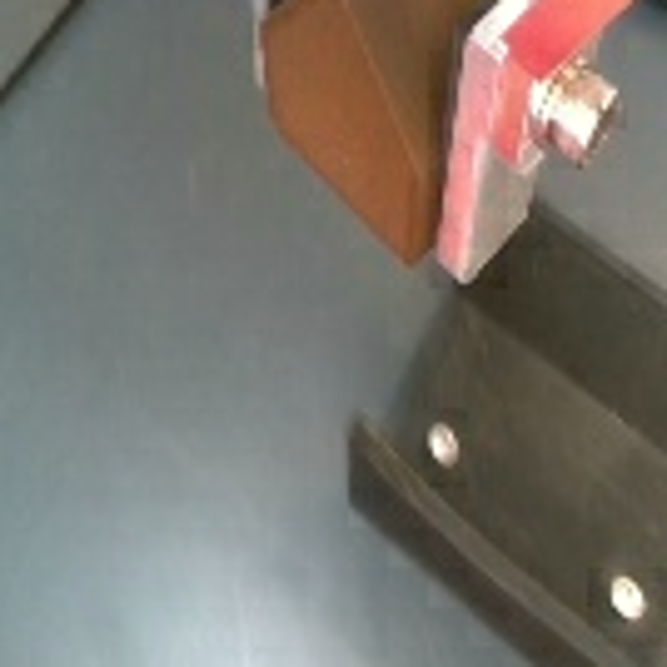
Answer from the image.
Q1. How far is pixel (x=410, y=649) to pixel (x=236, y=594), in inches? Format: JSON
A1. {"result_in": 2.6}

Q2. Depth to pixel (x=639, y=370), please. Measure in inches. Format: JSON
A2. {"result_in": 11.4}

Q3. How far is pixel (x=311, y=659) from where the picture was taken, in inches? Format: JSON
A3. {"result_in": 11.2}

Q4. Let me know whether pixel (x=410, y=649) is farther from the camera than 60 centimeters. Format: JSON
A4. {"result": false}

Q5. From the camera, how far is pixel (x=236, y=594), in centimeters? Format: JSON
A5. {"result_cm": 29.1}

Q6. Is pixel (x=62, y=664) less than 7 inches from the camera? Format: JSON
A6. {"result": false}

